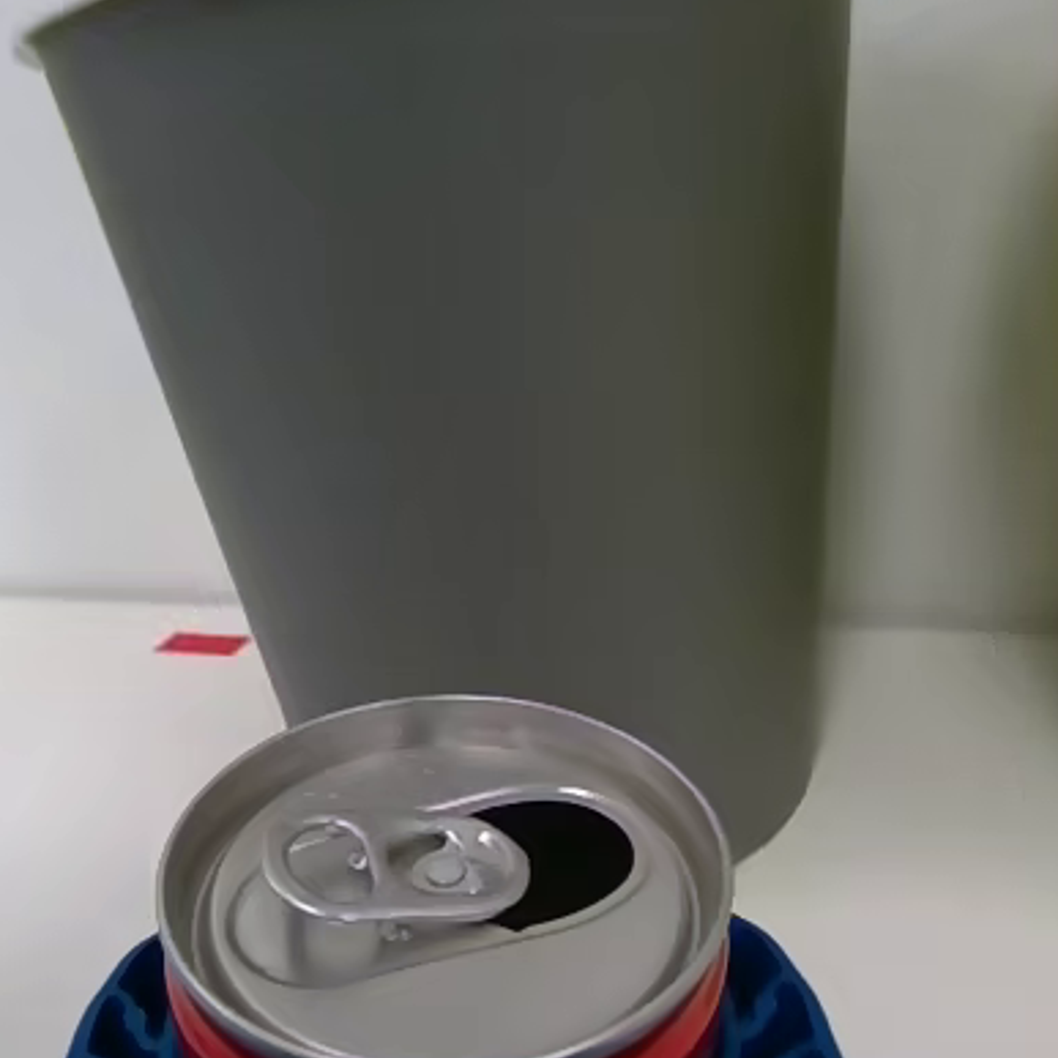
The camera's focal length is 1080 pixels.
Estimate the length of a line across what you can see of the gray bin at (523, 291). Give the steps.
Real span ≈ 16.4 cm
Opposite edges: (140, 318), (830, 360)
Span in the image = √((830 − 140)² + (360 − 318)²) = 691 px
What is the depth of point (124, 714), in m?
0.439
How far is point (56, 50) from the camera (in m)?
0.210
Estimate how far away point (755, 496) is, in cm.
24.8
